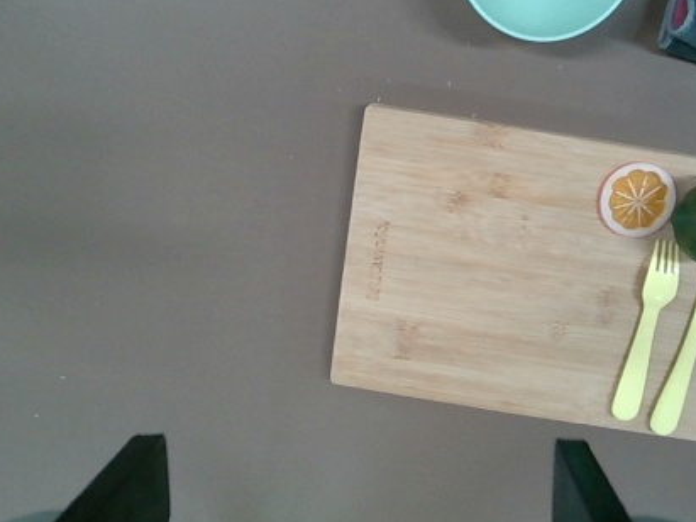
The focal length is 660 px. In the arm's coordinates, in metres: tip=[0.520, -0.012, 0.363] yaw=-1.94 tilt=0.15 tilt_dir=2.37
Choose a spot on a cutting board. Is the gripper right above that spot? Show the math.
Cutting board: pixel (491, 294)
Where the gripper would land: (419, 177)
Gap right in the picture ≈ 0.057 m
Gap up in the picture ≈ -0.096 m
Picture right, in the arm's axes = (cos(yaw), sin(yaw)) = (cos(-1.94), sin(-1.94)) = (-0.361, -0.933)
Picture up, in the arm's axes = (-sin(yaw), cos(yaw)) = (0.933, -0.361)
Move = gap right × picture right + gap up × picture up = 0.057 × (-0.361, -0.933) + (-0.096) × (0.933, -0.361) = (-0.110, -0.019) m
New position = tip + move = (0.520, -0.012) + (-0.110, -0.019) = (0.410, -0.031) m
Distance to move = √((-0.110)² + (-0.019)²) = 0.112 m
Lined up (within 0.02 m)? 0.112 ≥ 0.02, so no
